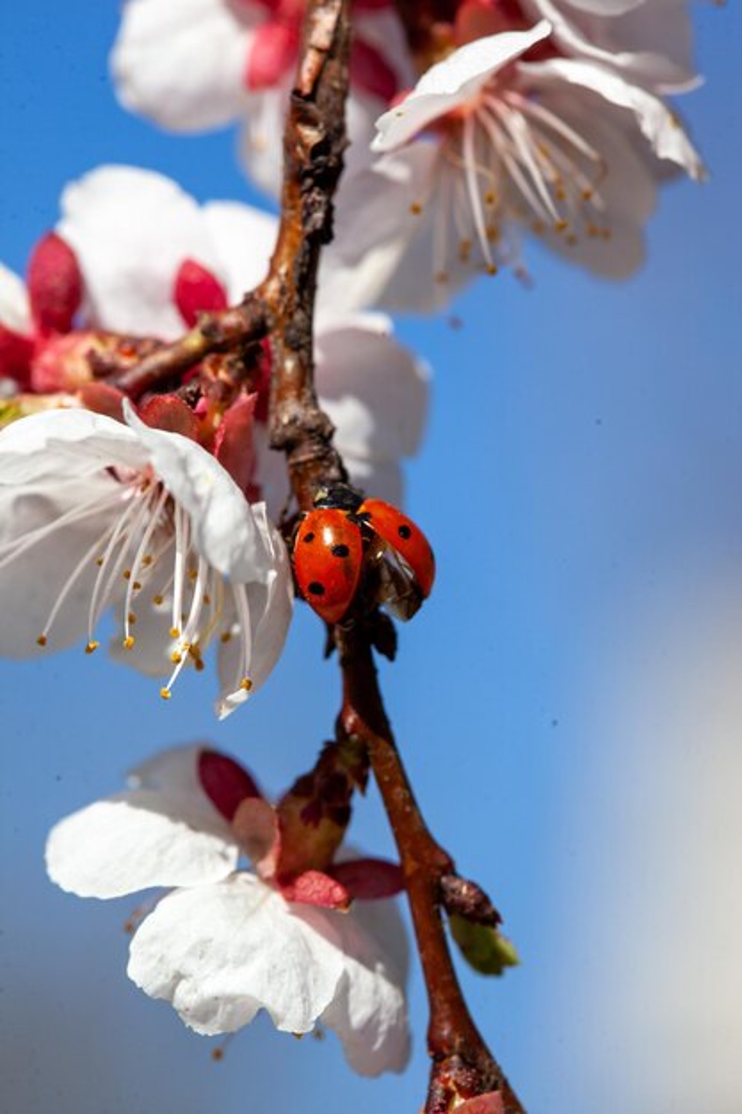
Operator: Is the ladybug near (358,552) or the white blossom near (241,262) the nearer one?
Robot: The ladybug
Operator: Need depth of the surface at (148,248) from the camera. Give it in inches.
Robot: Approximately 5.3 in
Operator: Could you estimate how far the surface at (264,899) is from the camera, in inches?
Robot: Approximately 4.2 in
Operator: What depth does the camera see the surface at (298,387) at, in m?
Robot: Approximately 0.105 m
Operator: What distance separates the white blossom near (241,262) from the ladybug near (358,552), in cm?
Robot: Approximately 4.2 cm
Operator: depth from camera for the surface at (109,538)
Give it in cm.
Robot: Approximately 11.3 cm
